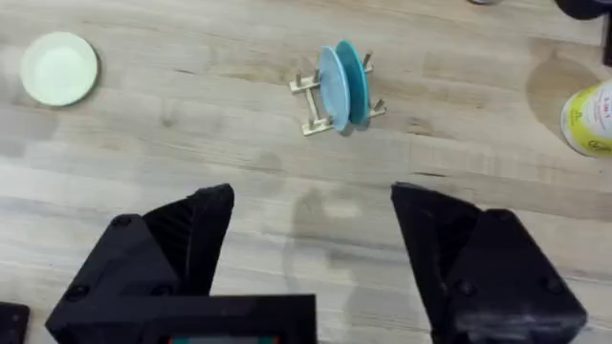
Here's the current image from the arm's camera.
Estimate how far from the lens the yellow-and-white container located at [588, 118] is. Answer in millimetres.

479 millimetres, roughly.

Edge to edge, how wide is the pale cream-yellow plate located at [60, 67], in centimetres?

I'd say 12.5 centimetres.

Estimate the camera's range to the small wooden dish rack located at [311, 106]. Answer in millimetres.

Its depth is about 525 millimetres.

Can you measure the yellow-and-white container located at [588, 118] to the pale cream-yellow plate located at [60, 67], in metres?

About 0.771 metres, straight-line.

